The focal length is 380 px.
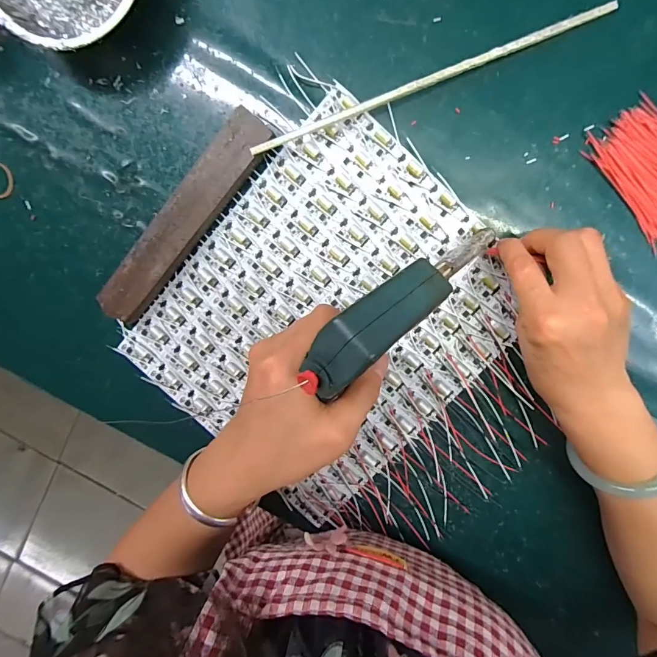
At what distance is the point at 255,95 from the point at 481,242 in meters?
0.207

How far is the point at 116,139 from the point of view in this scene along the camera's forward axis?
31.4 cm

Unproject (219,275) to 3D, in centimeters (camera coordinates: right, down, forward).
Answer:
(-9.3, -4.7, 32.4)

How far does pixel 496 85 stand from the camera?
0.269 meters

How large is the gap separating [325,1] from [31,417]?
142.3 centimetres

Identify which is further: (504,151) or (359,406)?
(504,151)

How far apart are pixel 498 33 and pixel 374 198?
0.148 m

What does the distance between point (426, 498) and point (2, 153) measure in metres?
0.473

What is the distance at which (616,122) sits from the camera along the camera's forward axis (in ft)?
0.862

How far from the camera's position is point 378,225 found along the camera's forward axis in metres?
0.301

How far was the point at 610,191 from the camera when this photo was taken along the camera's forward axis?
27.6 centimetres

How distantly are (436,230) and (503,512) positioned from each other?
9.98 inches

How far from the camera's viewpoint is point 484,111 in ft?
0.904

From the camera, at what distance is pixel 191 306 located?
0.333 metres

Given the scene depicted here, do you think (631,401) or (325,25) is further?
(325,25)

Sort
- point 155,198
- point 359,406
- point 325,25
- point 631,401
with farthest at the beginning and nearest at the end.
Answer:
point 155,198 → point 325,25 → point 631,401 → point 359,406

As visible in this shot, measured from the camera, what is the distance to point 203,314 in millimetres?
336

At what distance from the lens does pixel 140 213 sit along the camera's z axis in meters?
0.327

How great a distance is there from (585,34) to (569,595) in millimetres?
455

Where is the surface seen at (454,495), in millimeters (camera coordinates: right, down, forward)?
(112, 146, 339)

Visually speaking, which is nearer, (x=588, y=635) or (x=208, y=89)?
(x=208, y=89)

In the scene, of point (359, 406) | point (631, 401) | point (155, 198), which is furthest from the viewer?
point (155, 198)

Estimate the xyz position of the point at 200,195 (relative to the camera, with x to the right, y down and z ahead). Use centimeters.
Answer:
(-10.2, -10.7, 30.1)
